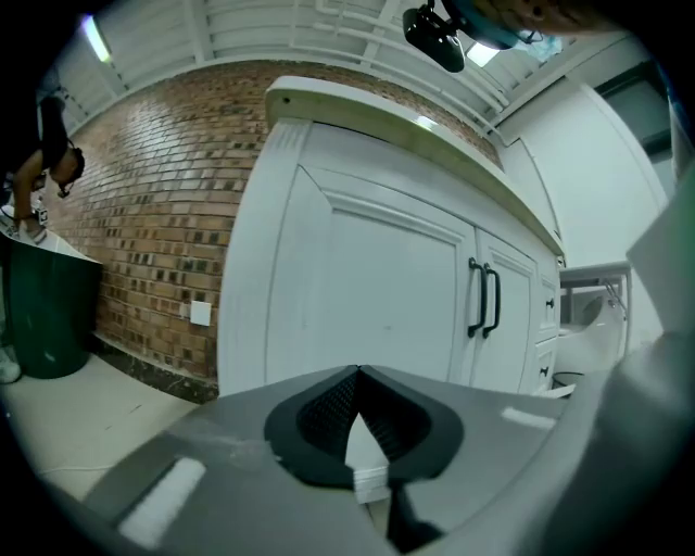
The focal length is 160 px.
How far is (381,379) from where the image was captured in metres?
0.085

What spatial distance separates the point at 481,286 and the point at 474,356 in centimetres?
11.4

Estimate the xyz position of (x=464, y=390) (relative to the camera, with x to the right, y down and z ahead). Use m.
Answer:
(0.052, 0.051, 0.061)

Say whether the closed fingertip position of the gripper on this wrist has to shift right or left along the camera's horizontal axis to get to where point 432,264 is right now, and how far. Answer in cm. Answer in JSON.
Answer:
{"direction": "right", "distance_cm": 10.0}

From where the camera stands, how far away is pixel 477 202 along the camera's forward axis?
0.247 metres

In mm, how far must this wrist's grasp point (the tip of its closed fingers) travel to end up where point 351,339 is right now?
64

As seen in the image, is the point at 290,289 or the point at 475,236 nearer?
the point at 290,289

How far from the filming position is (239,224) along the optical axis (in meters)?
0.146

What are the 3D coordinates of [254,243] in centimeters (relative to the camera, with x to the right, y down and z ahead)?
(-10.0, -4.1, 15.0)

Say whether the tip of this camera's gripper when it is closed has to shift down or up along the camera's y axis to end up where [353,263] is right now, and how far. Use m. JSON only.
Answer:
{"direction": "up", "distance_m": 0.076}

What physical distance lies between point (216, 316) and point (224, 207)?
433 millimetres

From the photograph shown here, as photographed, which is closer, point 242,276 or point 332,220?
point 242,276

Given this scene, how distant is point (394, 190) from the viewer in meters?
0.199

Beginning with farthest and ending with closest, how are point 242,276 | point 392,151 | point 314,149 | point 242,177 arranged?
point 242,177 > point 392,151 > point 314,149 > point 242,276

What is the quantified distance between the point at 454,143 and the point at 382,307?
0.903 ft

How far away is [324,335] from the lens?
16.5 cm

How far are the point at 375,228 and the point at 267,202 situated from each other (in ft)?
0.413

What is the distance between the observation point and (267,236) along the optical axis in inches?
6.06

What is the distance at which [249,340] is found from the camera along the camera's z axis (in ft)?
0.462

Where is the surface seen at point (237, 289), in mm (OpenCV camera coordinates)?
(-114, 5, 142)

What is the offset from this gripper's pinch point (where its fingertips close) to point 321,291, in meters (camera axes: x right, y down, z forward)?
(-0.040, -0.046, 0.057)

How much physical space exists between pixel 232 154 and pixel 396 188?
85.8 cm

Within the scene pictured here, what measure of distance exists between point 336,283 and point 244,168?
2.597 feet

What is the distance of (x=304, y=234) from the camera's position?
0.541ft

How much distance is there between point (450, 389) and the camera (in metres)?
0.064

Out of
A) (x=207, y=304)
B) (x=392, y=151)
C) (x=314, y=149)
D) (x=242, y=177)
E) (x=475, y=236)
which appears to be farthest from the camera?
(x=242, y=177)
